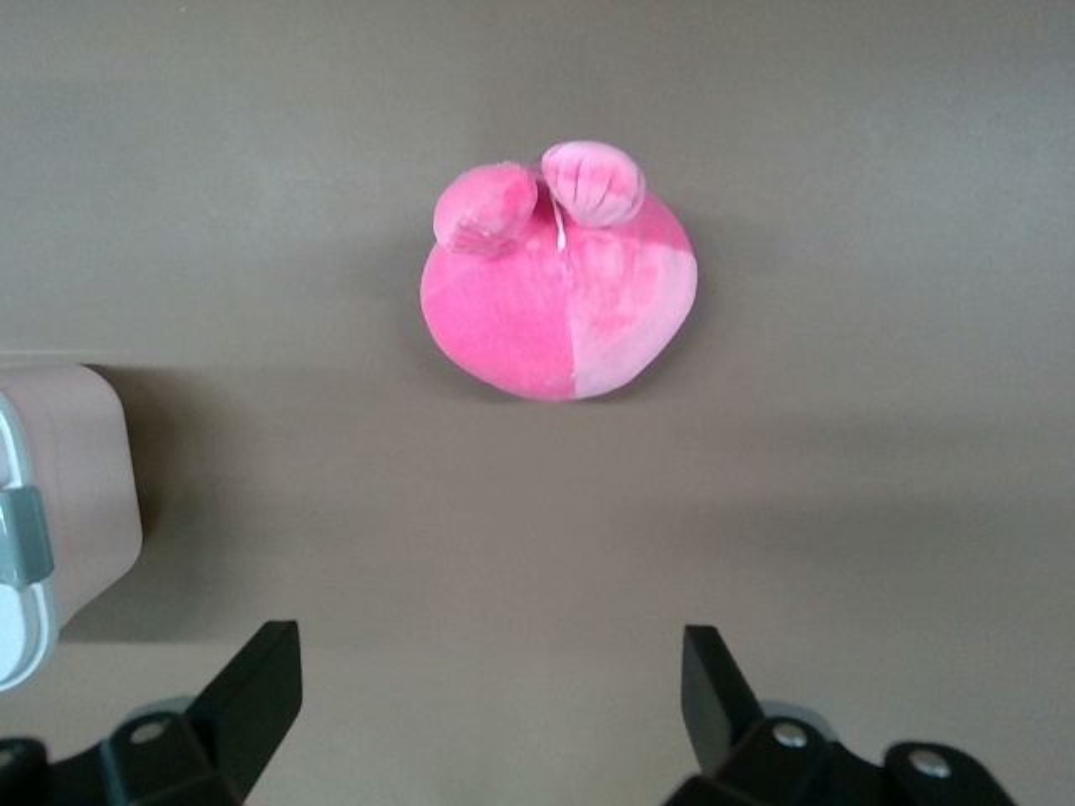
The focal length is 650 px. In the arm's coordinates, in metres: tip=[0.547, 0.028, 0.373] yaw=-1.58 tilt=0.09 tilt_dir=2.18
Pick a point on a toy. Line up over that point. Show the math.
Toy: pixel (561, 272)
Spot straight below the gripper: (558, 401)
Error right in the image ≈ 0.008 m
Error up in the image ≈ 0.099 m
Image right, in the arm's axes = (cos(yaw), sin(yaw)) = (cos(-1.58), sin(-1.58)) = (-0.009, -1.000)
Image up, in the arm's axes = (-sin(yaw), cos(yaw)) = (1.000, -0.009)
Move = error right × image right + error up × image up = 0.008 × (-0.009, -1.000) + 0.099 × (1.000, -0.009) = (0.099, -0.009) m
Goal = tip + move = (0.547, 0.028) + (0.099, -0.009) = (0.646, 0.019) m
Distance to move = √(0.099² + (-0.009)²) = 0.099 m
Lined up before moving (within 0.02 m)? 0.099 ≥ 0.02, so no
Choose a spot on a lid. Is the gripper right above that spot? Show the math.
Lid: pixel (27, 608)
Spot straight below the gripper: (558, 401)
Error right in the image ≈ -0.348 m
Error up in the image ≈ -0.115 m
Image right, in the arm's axes = (cos(yaw), sin(yaw)) = (cos(-1.58), sin(-1.58)) = (-0.009, -1.000)
Image up, in the arm's axes = (-sin(yaw), cos(yaw)) = (1.000, -0.009)
Move = error right × image right + error up × image up = -0.348 × (-0.009, -1.000) + (-0.115) × (1.000, -0.009) = (-0.112, 0.349) m
Goal = tip + move = (0.547, 0.028) + (-0.112, 0.349) = (0.435, 0.377) m
Distance to move = √((-0.112)² + 0.349²) = 0.367 m
Lined up (within 0.02 m)? 0.367 ≥ 0.02, so no
